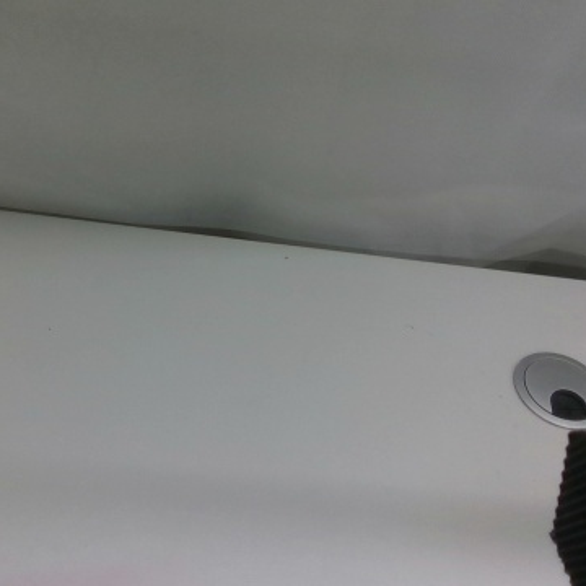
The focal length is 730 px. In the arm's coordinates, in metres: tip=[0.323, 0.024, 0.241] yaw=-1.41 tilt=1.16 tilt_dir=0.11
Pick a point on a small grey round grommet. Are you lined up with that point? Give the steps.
Small grey round grommet: pixel (562, 391)
Spot straight below the gripper: below the picture
Offset right in the picture ~ 0.216 m
Offset up in the picture ~ 0.216 m
Picture right, in the arm's axes = (cos(yaw), sin(yaw)) = (cos(-1.41), sin(-1.41)) = (0.160, -0.987)
Picture up, in the arm's axes = (-sin(yaw), cos(yaw)) = (0.987, 0.160)
Move = offset right * picture right + offset up * picture up = 0.216 * (0.160, -0.987) + 0.216 * (0.987, 0.160) = (0.248, -0.179) m
New position = tip + move = (0.323, 0.024) + (0.248, -0.179) = (0.571, -0.155) m
Distance to move = sqrt(0.248**2 + (-0.179)**2) = 0.306 m
Lined up (within 0.02 m)? 0.306 >= 0.02, so no
